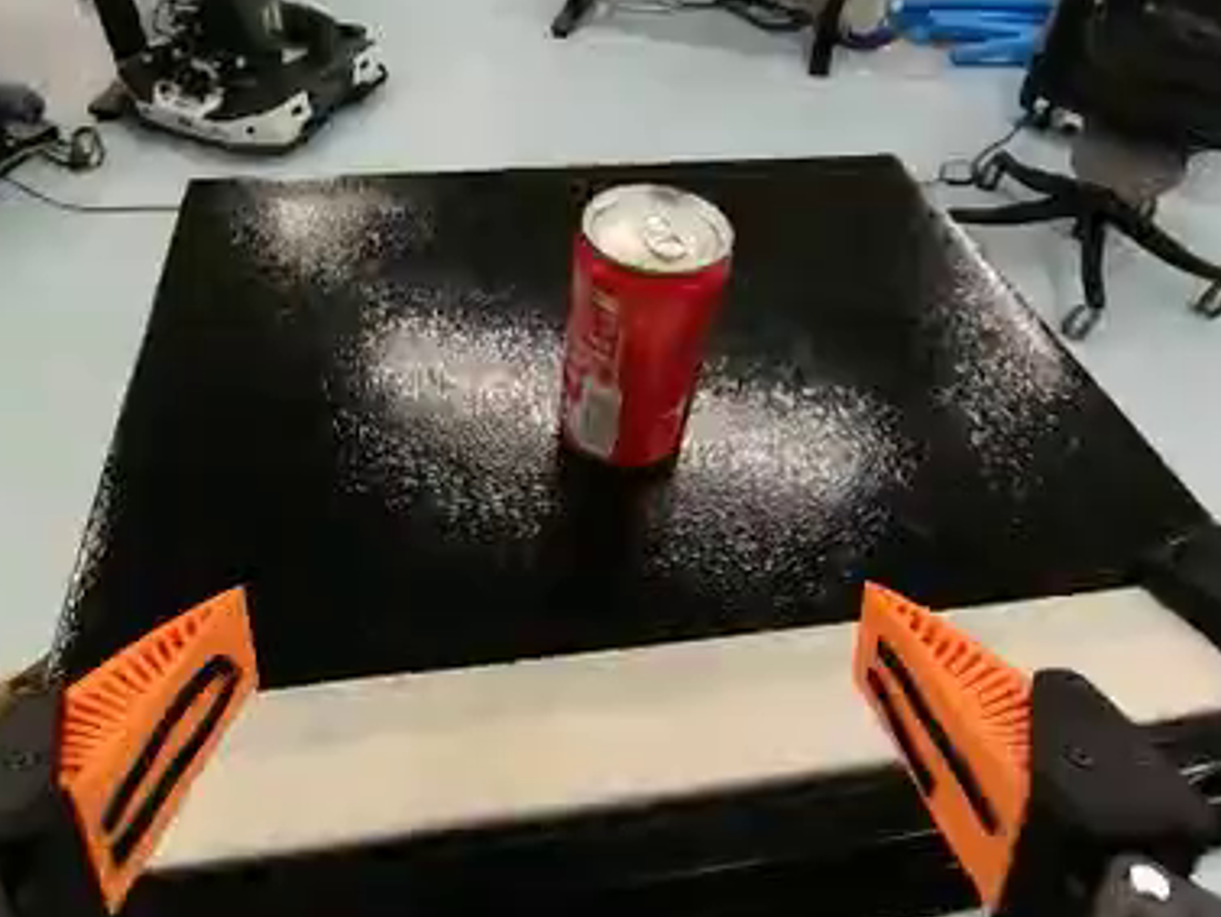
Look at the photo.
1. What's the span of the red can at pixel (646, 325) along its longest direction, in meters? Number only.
0.115
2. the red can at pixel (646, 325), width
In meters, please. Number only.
0.053
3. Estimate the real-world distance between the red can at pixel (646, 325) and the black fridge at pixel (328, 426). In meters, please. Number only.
0.151
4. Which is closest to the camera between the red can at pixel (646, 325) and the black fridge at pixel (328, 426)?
red can
